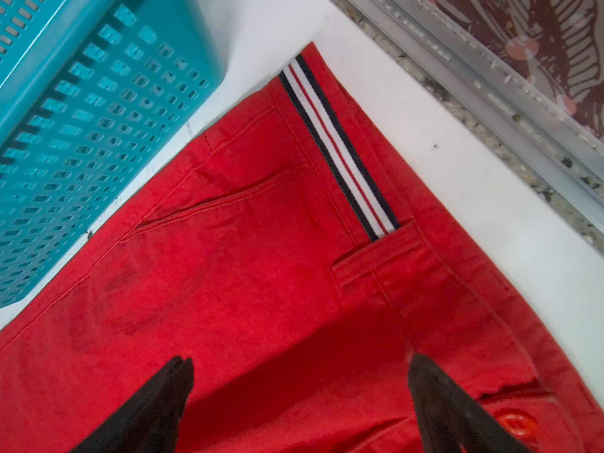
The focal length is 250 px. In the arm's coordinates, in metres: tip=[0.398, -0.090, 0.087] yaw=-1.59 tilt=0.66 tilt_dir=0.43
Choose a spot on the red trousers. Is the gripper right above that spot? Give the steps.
Red trousers: at (285, 263)
Where the gripper would land: (331, 323)
Gap right in the image ≈ -0.030 m
Gap up in the image ≈ 0.033 m
Image right, in the arm's axes = (cos(yaw), sin(yaw)) = (cos(-1.59), sin(-1.59)) = (-0.019, -1.000)
Image up, in the arm's axes = (-sin(yaw), cos(yaw)) = (1.000, -0.019)
Move = gap right · image right + gap up · image up = -0.030 · (-0.019, -1.000) + 0.033 · (1.000, -0.019) = (0.034, 0.029) m
Goal = tip + move = (0.398, -0.090) + (0.034, 0.029) = (0.432, -0.061) m
Distance to move = √(0.034² + 0.029²) = 0.045 m
Lined up (within 0.02 m)? 0.045 ≥ 0.02, so no
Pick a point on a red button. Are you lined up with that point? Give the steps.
Red button: at (519, 423)
Where the gripper would land: (331, 323)
Gap right in the image ≈ 0.094 m
Gap up in the image ≈ -0.040 m
Image right, in the arm's axes = (cos(yaw), sin(yaw)) = (cos(-1.59), sin(-1.59)) = (-0.019, -1.000)
Image up, in the arm's axes = (-sin(yaw), cos(yaw)) = (1.000, -0.019)
Move = gap right · image right + gap up · image up = 0.094 · (-0.019, -1.000) + (-0.040) · (1.000, -0.019) = (-0.042, -0.093) m
Goal = tip + move = (0.398, -0.090) + (-0.042, -0.093) = (0.356, -0.183) m
Distance to move = √((-0.042)² + (-0.093)²) = 0.102 m
Lined up (within 0.02 m)? 0.102 ≥ 0.02, so no
